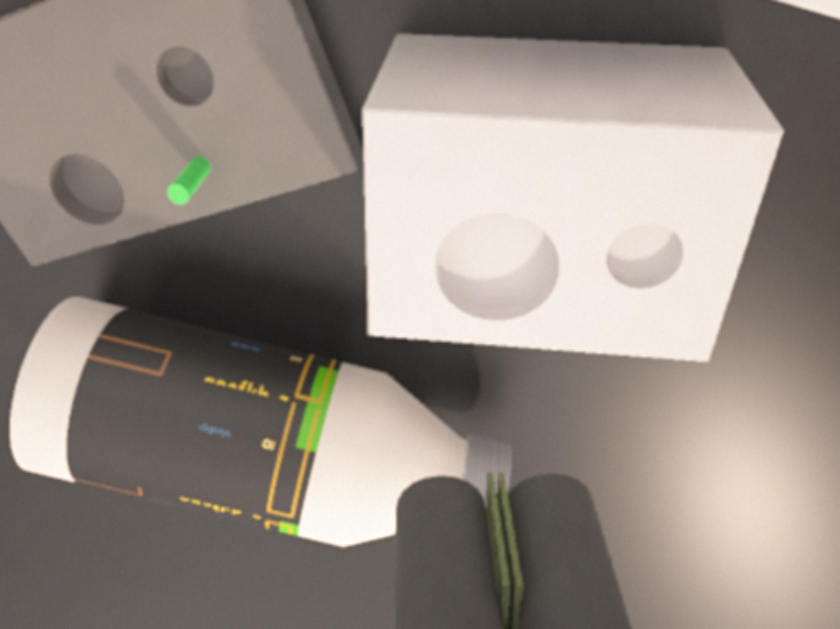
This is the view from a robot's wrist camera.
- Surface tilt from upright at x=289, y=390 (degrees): 14
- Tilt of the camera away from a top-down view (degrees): 35
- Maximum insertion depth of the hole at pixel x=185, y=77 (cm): 0.6
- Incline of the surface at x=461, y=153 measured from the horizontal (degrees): 0
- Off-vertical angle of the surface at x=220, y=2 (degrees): 90
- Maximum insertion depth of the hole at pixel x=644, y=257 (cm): 0.3
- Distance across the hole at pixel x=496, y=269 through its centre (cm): 2.6
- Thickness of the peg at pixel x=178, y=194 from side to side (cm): 0.5
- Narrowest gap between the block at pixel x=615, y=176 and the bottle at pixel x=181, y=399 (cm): 3.6
